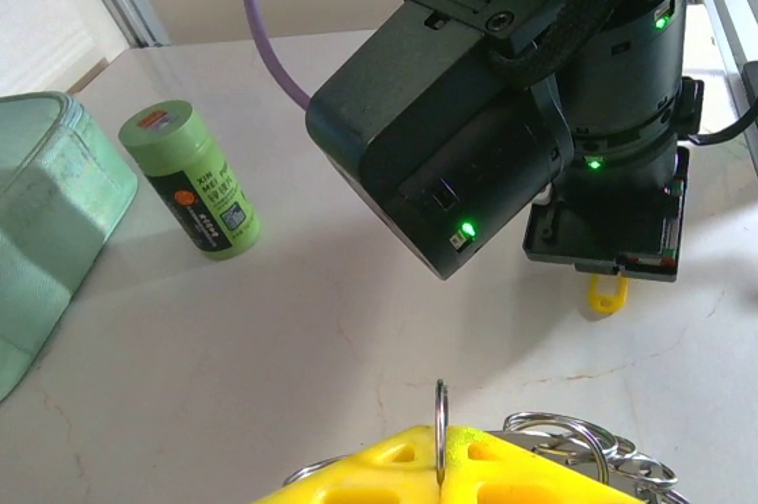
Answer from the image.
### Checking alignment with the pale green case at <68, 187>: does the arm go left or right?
Left

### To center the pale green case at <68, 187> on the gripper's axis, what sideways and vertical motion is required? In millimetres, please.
Left: 277 mm / down: 51 mm

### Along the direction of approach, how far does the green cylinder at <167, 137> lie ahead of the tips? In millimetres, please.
252 mm

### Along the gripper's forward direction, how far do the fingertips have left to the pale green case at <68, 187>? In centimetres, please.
30.7 cm

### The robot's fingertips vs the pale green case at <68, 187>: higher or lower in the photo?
Lower

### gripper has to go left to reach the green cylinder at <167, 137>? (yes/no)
Yes

